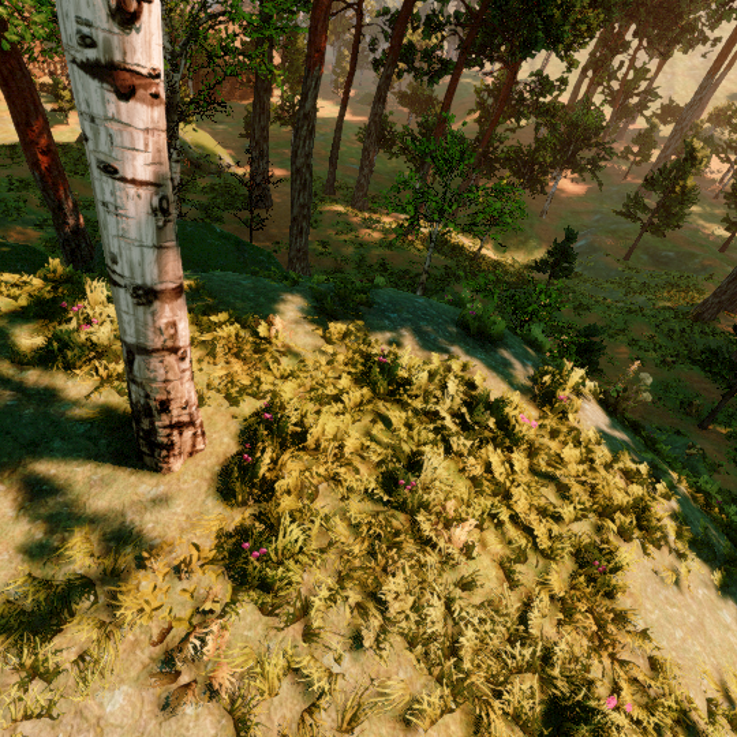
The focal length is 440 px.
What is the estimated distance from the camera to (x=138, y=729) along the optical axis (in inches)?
95.6

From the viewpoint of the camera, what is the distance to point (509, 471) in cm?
428

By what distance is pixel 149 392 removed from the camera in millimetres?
3016

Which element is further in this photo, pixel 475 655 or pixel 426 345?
pixel 426 345

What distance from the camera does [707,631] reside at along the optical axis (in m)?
4.02

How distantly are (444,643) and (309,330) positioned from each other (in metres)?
3.38

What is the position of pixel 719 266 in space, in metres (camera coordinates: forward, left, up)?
(32.04, -25.81, 7.50)

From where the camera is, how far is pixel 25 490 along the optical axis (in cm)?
319

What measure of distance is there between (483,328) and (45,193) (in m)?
9.70

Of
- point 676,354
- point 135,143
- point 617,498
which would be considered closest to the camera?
point 135,143

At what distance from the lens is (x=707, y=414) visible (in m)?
18.2

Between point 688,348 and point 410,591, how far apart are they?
24.1 metres

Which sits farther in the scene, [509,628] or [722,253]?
[722,253]

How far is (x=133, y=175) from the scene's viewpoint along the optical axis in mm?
2140

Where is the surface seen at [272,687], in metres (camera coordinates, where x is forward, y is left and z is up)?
(2.68, 0.58, -1.91)

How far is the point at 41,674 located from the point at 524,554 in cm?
336

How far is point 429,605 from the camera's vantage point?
3198 mm

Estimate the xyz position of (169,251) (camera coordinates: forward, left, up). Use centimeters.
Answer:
(249, 115, 68)

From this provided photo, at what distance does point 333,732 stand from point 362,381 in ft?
9.41

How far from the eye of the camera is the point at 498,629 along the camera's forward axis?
10.7 ft

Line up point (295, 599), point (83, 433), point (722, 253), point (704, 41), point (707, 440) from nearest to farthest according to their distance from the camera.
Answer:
point (295, 599), point (83, 433), point (707, 440), point (722, 253), point (704, 41)

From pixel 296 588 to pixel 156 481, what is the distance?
1381 millimetres

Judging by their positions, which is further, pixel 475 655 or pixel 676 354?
pixel 676 354
